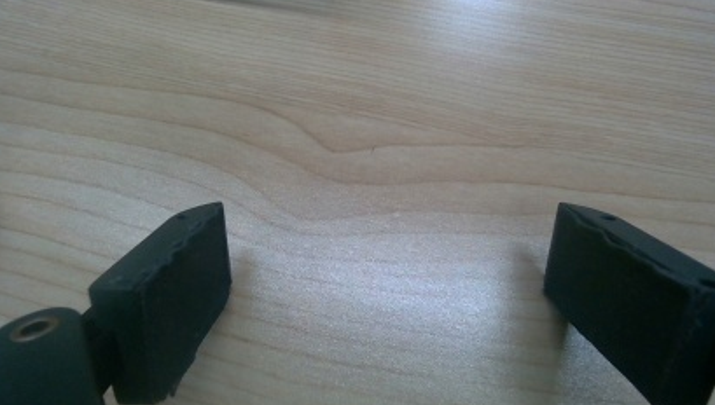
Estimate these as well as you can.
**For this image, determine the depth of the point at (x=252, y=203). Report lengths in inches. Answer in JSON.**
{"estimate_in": 4.5}

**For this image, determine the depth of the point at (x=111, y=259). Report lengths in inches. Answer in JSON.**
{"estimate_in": 4.1}

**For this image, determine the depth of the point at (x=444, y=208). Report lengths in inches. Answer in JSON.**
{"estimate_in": 4.5}

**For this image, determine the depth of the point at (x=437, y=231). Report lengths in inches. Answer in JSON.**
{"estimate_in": 4.3}

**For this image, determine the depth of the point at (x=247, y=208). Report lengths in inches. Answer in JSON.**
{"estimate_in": 4.4}

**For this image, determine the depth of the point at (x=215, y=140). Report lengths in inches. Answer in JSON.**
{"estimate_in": 4.9}

